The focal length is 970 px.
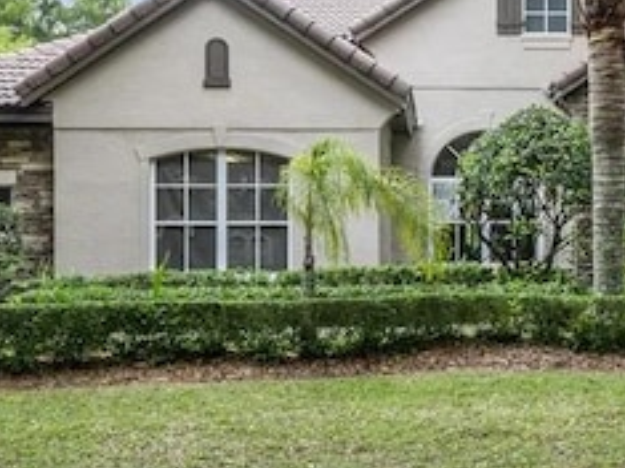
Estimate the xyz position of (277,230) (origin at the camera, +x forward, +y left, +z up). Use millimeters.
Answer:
(16592, 538, 61)

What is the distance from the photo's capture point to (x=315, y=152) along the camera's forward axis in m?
11.2

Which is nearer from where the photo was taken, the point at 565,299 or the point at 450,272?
the point at 565,299

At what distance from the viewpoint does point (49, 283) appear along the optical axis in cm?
1377

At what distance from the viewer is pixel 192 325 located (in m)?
10.6

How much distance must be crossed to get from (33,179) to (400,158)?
21.4ft

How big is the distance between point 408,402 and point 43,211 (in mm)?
10971

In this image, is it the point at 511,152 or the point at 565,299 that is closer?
the point at 565,299

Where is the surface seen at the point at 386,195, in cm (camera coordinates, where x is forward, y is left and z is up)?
(1168, -91, 46)

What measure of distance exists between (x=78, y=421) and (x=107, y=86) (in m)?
9.61

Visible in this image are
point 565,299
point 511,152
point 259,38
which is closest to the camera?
point 565,299

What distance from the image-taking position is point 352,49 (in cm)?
1626

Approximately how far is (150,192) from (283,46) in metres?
3.30

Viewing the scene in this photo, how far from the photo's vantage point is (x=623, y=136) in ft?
34.2

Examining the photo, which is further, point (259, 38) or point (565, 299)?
point (259, 38)

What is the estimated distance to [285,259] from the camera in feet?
54.2

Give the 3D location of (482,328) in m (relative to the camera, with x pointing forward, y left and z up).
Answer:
(10.88, -1.94, -1.07)

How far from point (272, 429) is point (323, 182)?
4.30m

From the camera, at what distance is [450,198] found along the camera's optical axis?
1817cm

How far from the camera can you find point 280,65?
54.2 ft

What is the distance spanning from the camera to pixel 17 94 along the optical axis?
16.5 metres

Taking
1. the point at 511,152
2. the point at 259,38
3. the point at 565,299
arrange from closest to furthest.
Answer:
the point at 565,299 < the point at 511,152 < the point at 259,38

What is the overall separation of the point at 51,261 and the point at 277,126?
177 inches
